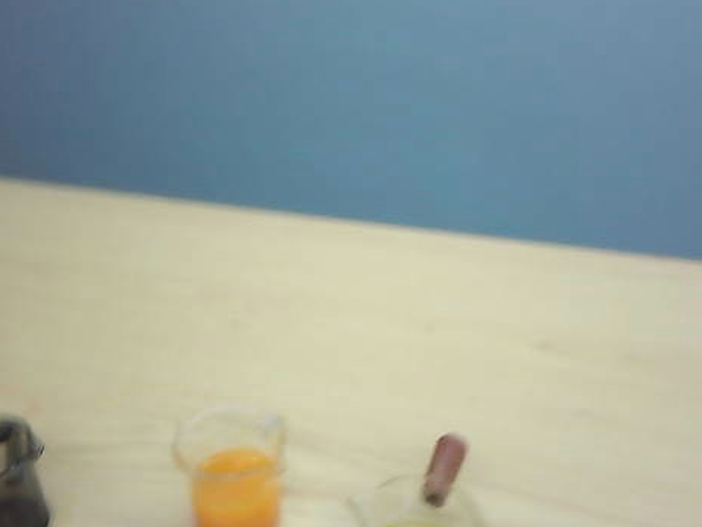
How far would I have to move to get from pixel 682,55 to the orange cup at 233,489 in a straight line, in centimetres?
roughly 93.0 cm
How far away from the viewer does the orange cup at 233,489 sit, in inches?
roughly 14.4 in
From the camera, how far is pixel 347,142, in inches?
roughly 47.0 in
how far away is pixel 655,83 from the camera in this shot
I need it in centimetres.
roughly 102.7 cm
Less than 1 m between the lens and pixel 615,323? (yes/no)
yes
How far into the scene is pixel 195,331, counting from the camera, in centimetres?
roughly 57.6 cm
